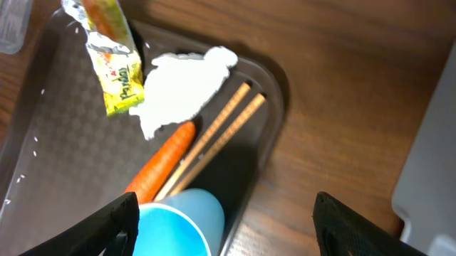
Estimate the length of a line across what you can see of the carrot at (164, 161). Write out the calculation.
True span ≈ 2.2 cm
Endpoints: (155, 154), (172, 168)
Apparent span = √((172 − 155)² + (168 − 154)²) = 22 px
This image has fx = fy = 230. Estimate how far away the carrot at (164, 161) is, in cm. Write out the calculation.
Distance = focal length × true span / apparent span = 230 × 2.2 / 22 = 23.0 cm
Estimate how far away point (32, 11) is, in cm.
29.4
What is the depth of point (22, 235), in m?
0.29
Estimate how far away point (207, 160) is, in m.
0.23
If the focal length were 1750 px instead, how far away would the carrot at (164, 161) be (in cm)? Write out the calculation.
Distance = focal length × true span / apparent span = 1750 × 2.2 / 22 = 175.0 cm
